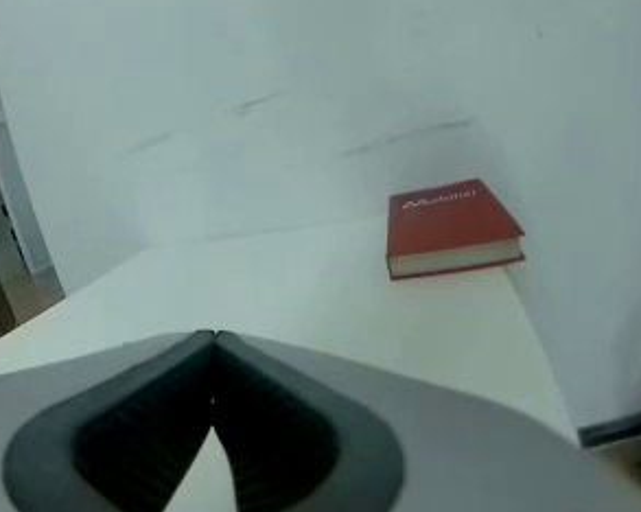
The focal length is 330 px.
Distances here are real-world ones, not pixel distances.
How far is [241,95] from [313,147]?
0.624ft

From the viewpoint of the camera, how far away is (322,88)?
594 millimetres

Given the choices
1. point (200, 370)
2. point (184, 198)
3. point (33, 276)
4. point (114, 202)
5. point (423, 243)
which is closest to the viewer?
point (200, 370)

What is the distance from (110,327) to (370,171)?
54.4 cm

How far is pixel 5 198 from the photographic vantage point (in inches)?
121.24

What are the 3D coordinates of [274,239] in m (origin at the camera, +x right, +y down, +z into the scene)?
(-0.095, -0.033, 0.707)

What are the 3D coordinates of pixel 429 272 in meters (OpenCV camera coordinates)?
(0.139, 0.023, 0.443)

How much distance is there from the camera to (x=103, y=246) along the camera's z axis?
2.974 feet

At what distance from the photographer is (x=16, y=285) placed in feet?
10.466

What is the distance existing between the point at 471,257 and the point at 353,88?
1.205ft

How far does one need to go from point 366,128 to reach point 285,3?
0.293 m

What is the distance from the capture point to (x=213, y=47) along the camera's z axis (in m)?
0.585

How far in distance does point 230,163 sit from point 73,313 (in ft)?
1.514

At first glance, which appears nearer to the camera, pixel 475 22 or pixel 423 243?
pixel 423 243

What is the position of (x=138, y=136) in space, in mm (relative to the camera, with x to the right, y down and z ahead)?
(-452, -295, 713)

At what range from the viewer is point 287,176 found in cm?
68.5

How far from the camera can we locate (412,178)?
25.18 inches

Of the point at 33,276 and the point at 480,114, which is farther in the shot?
the point at 33,276

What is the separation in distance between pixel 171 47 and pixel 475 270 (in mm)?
728

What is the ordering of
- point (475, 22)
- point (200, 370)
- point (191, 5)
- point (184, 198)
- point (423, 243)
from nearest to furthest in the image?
point (200, 370) < point (423, 243) < point (475, 22) < point (191, 5) < point (184, 198)

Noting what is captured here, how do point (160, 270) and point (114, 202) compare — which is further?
point (114, 202)

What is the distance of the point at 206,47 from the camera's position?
0.587 metres

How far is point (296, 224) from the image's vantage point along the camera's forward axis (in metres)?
0.728
